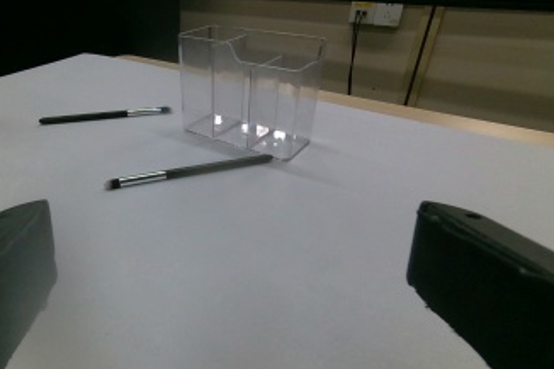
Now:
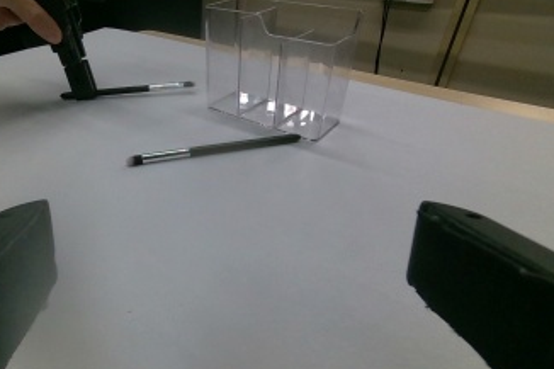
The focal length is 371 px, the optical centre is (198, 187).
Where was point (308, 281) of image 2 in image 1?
[281, 297]
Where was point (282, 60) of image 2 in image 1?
[253, 84]
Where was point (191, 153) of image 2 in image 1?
[167, 176]
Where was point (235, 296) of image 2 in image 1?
[211, 315]
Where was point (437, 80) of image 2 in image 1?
[407, 98]
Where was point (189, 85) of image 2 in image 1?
[166, 111]
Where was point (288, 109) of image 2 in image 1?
[260, 131]
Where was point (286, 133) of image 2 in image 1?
[259, 154]
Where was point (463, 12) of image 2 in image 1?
[426, 34]
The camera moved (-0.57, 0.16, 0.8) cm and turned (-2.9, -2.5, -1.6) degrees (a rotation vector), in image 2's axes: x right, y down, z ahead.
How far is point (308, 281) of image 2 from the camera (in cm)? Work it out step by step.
Same point in image 1: (281, 297)
Lens distortion: small
With the camera's turn undone = (281, 297) rotated by (2.9, 2.5, 1.6) degrees = (294, 280)
Parallax in x = 294 − 308 = -14 px
Pixels from centre = 294 − 198 = 96 px
Depth = (focal length × move right − pixels from centre × move ahead) / parallax = (371 × (-0.57) − 96 × 0.8) / (-14) = (-211.47 − 76.8) / (-14) = -288.27 / (-14) = 20.6 cm
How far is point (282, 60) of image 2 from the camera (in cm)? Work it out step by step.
Same point in image 1: (253, 84)
Lens distortion: small
With the camera's turn undone = (253, 84) rotated by (2.9, 2.5, 1.6) degrees = (274, 64)
Parallax in x = 274 − 282 = -8 px, too small to triangulate
Depth ≈ 30.9 cm
